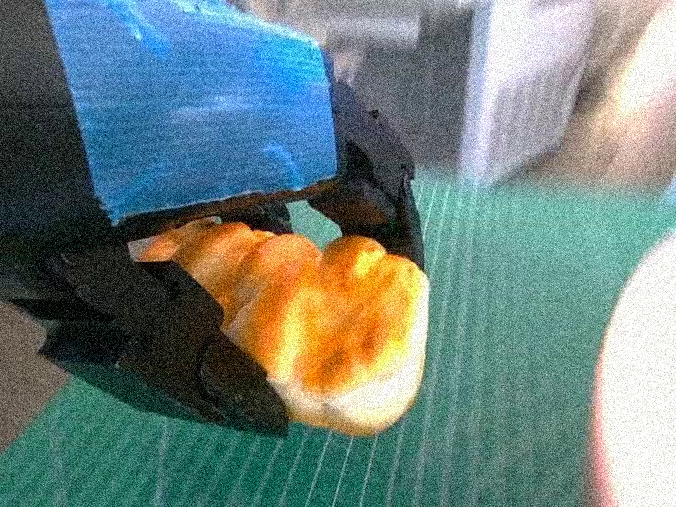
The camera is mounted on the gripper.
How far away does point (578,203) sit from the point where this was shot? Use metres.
It's 0.291m away.

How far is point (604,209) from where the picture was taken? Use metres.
Maybe 0.283m.

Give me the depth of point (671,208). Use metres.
Roughly 0.278m.

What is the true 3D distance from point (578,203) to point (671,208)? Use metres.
~0.058m

